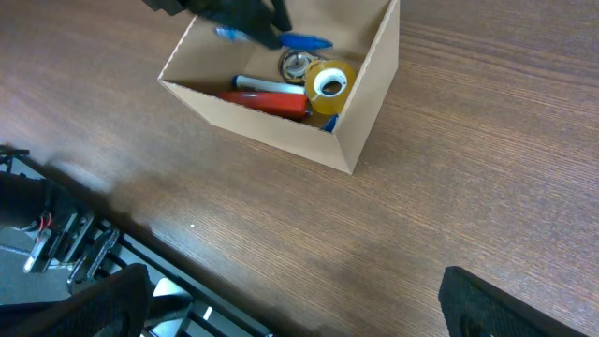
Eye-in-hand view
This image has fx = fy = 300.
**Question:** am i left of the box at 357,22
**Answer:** Yes.

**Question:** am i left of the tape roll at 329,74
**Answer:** Yes.

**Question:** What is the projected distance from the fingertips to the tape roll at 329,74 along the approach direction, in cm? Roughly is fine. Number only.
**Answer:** 26

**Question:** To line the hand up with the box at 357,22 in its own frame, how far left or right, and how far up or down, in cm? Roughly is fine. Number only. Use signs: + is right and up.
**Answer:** (6, 8)

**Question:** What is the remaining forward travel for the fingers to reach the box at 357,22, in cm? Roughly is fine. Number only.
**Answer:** 25

